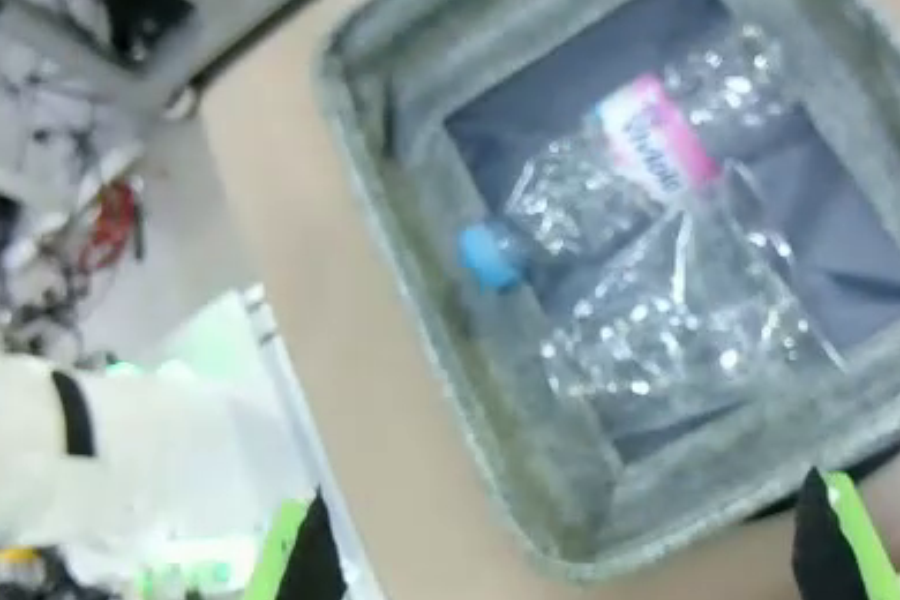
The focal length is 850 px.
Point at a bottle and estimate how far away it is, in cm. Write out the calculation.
Pixel: (656, 139)
Edge pixels: (471, 270), (781, 53)
Span in the image = √((781 − 471)² + (270 − 53)²) = 378 px
Physical span ≈ 18.3 cm
Distance from the camera = focal length × physical span ÷ span in the image = 850 × 18.3 ÷ 378 = 41.2 cm
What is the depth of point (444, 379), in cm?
32.5
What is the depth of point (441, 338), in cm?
34.3
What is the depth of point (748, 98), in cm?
38.8
